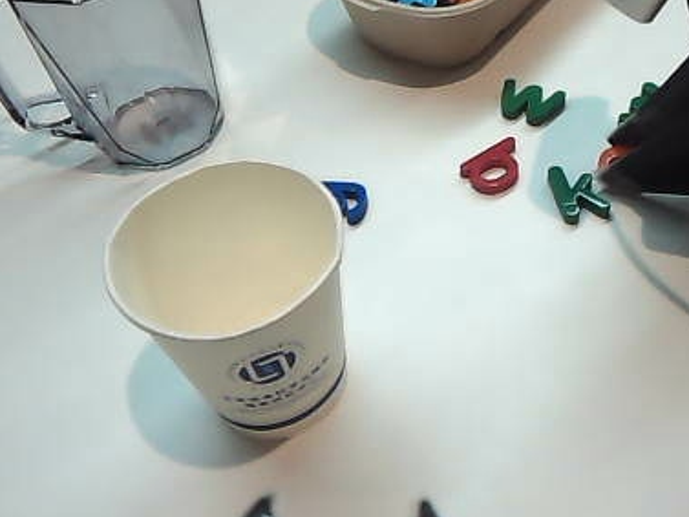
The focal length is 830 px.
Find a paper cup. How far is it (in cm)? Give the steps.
Position in the image: (222, 262)
Edge pixels: (221, 165), (228, 424)
Span in the image = √((228 − 221)² + (424 − 165)²) = 259 px
Real span ≈ 9.3 cm
Distance = focal length × real span / span in the image = 830 × 9.3 / 259 = 29.8 cm
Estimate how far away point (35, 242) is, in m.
0.383
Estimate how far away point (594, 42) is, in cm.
44.6
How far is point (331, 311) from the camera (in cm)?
26.9
